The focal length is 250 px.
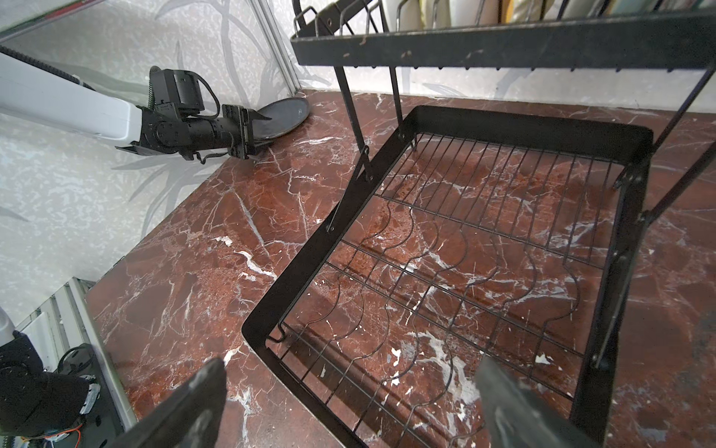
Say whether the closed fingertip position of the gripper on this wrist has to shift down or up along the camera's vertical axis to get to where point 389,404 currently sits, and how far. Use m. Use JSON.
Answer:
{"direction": "down", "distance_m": 0.121}

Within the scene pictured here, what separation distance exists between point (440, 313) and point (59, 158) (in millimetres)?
731

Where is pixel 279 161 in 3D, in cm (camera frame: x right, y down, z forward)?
(-16.1, -13.6, 57.5)

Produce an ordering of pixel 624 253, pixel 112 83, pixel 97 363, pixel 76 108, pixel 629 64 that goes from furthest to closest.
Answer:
pixel 112 83
pixel 97 363
pixel 76 108
pixel 624 253
pixel 629 64

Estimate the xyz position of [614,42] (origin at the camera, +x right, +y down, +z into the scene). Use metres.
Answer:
(0.107, -0.069, 0.102)

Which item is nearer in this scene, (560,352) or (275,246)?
(560,352)

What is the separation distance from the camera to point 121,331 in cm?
42.1

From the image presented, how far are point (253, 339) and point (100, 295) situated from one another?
43.5cm

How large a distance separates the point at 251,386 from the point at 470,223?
346 mm

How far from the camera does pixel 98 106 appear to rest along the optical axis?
33.2cm

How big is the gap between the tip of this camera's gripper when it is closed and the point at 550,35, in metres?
0.157

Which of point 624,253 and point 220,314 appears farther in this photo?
point 220,314

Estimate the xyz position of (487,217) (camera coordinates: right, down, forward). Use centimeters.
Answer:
(19.0, -1.1, 34.6)

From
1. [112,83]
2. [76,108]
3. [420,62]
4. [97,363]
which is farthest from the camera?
[112,83]

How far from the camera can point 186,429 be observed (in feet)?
0.241

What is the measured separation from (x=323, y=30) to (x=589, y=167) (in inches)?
14.51

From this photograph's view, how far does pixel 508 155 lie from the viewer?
0.394 meters

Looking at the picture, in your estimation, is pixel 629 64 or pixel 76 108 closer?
pixel 629 64

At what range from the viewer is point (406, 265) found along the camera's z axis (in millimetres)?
313

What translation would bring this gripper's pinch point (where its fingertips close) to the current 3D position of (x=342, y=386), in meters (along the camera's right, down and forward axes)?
(-0.009, 0.117, 0.186)

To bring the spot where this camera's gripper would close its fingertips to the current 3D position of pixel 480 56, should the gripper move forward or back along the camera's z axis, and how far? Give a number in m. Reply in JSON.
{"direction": "forward", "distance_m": 0.036}

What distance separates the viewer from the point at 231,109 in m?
0.529

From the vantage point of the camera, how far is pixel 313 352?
0.311 meters

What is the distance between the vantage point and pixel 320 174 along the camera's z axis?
0.507 m

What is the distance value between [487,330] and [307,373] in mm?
209

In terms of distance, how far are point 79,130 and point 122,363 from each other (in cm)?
31.6

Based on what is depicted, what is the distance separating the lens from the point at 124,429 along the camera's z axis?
1.047 ft
